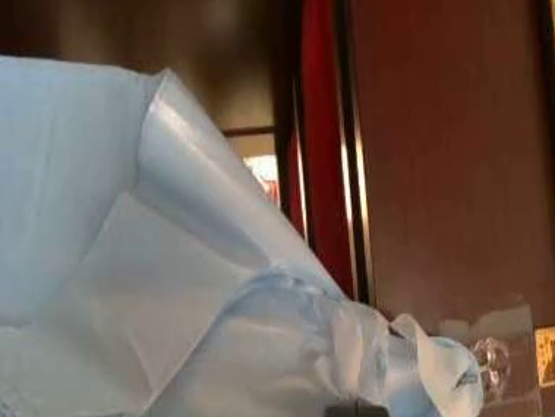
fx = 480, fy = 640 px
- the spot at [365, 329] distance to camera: 24 cm.
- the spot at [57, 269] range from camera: 26 cm.
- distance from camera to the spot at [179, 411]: 23 cm.
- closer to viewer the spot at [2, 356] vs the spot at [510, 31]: The spot at [2, 356].
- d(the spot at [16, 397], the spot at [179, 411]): 7 cm.
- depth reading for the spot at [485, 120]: 28 cm.
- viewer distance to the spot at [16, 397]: 21 cm.
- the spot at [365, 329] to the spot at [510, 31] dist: 18 cm.
